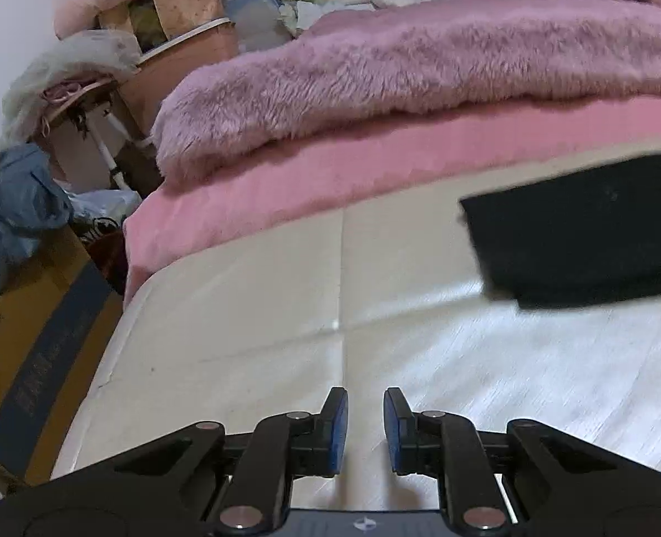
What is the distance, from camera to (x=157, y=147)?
45.9 cm

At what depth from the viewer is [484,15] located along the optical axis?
371 millimetres

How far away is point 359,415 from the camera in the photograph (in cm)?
19.6

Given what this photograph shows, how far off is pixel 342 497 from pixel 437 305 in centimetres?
12.3

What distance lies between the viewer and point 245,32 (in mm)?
1831

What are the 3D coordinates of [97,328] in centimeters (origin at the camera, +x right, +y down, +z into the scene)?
(-65.6, 15.5, 102.1)

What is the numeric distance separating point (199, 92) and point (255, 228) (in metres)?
0.174

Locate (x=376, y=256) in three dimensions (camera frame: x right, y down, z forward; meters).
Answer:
(0.033, -0.009, 0.295)

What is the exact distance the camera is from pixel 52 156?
1.188 meters

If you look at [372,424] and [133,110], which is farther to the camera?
[133,110]

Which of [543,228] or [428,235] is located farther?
[428,235]

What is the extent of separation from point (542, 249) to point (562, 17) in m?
0.316

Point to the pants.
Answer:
[656,228]

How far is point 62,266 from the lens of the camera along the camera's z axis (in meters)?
0.956

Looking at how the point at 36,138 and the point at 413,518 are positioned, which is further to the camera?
the point at 36,138

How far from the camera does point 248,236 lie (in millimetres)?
389

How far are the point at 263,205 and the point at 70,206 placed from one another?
888mm

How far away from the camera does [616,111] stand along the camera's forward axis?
1.107ft
